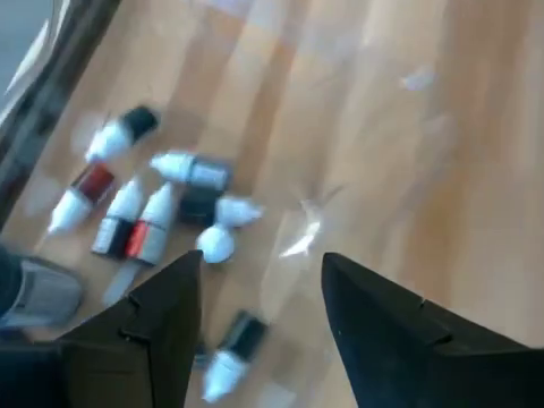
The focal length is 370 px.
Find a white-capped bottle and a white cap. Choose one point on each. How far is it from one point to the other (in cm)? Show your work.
White-capped bottle: pixel (146, 244), depth ~ 19.8 cm
White cap: pixel (214, 243), depth ~ 20.0 cm
Gap in the image plane ~ 3.7 cm
Depth gap = 20.0 - 19.8 = 0.2 cm
Straight-line distance = sqrt(gap in the image plane**2 + depth gap**2) = sqrt(3.7**2 + 0.2**2) = 3.7 cm
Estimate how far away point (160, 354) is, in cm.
6.3
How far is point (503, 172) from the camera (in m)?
0.226
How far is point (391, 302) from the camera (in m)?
0.074
